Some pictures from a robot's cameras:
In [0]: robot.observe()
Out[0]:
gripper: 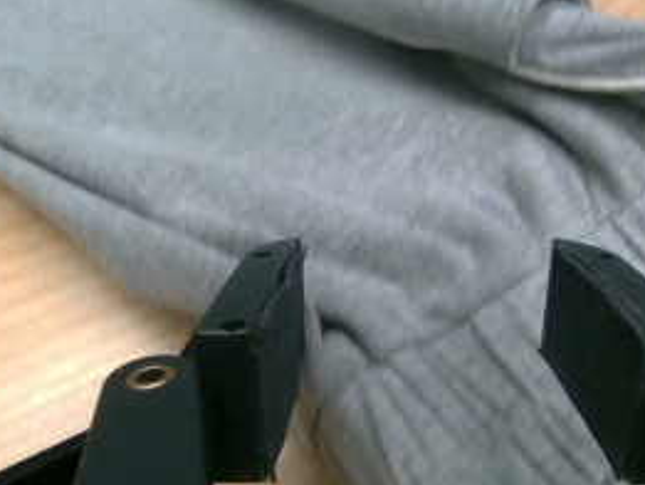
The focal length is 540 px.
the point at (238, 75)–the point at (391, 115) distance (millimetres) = 52
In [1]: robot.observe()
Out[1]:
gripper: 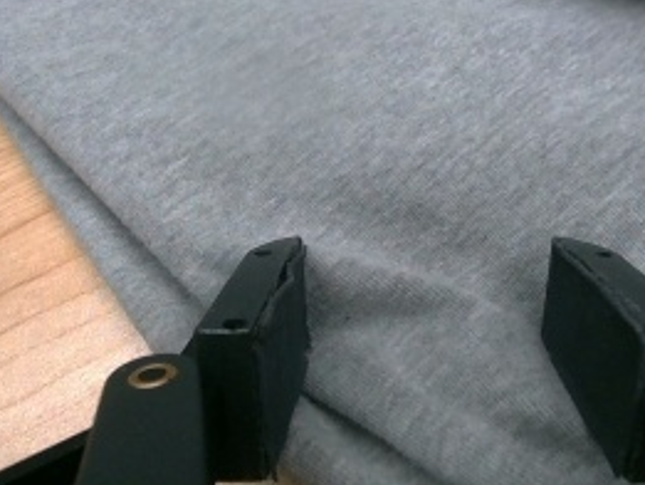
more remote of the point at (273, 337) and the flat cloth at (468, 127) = flat cloth at (468, 127)
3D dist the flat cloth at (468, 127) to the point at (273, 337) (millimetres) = 61
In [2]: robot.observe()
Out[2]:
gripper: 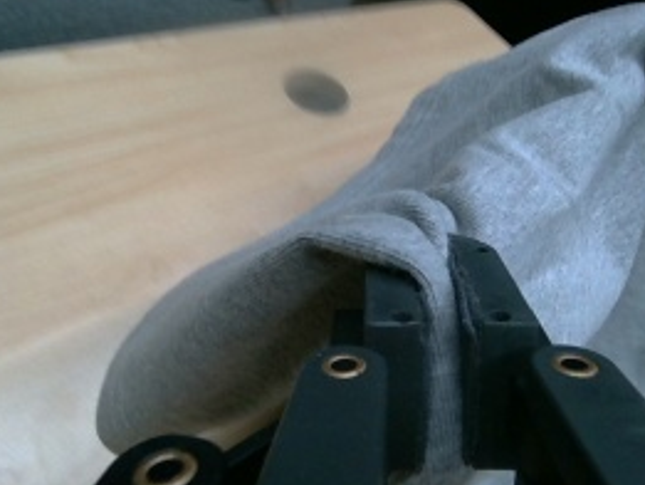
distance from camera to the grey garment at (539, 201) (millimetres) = 120
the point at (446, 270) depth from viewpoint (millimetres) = 92
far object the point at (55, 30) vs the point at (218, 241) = point at (55, 30)
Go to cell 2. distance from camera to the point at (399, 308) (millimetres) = 81
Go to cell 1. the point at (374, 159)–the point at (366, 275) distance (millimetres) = 25
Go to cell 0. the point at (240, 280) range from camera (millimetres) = 82
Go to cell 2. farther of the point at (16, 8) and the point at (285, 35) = point at (16, 8)
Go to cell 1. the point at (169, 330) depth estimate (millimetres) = 97
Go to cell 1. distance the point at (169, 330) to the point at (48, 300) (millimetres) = 40
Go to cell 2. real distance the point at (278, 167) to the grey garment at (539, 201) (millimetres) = 245
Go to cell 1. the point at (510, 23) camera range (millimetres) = 122
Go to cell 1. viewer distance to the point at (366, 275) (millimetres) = 96
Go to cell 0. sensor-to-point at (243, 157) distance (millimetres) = 158
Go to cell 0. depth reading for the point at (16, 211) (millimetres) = 164
